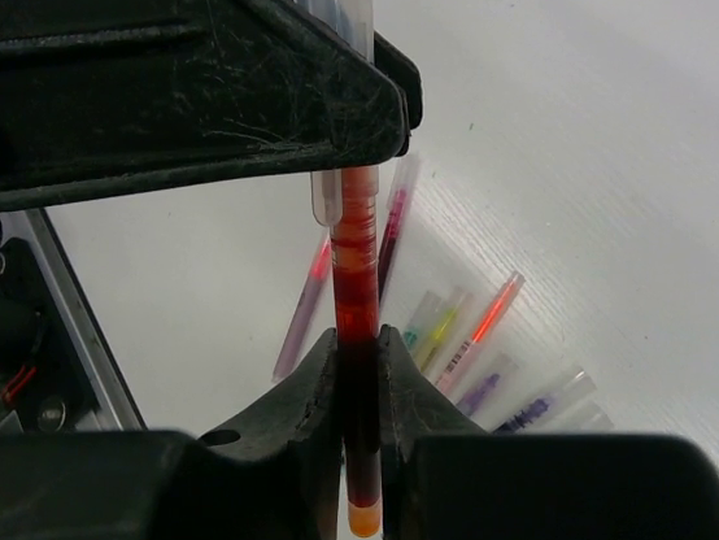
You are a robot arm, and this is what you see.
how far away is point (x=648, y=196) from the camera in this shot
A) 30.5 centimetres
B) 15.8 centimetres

A)

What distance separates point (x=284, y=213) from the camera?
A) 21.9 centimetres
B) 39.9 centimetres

B)

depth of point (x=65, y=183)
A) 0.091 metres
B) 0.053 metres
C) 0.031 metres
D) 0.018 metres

A)

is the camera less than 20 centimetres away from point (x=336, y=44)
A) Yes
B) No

A)

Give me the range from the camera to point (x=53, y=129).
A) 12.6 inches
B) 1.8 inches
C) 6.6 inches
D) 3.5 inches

D)

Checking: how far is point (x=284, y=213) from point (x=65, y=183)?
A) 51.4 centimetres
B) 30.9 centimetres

B)

